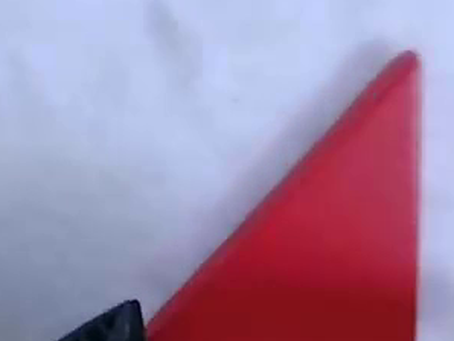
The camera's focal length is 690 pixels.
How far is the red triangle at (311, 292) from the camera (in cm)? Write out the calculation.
Actual size ≈ 3.9 cm
Edges: (183, 287), (414, 296)
Size in pixels = √((414 - 183)² + (296 - 287)²) = 231 px
Depth = focal length × actual size / size in pixels = 690 × 3.9 / 231 = 11.6 cm
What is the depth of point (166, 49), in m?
0.115
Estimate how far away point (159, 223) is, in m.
0.125
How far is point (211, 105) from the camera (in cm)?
11.7
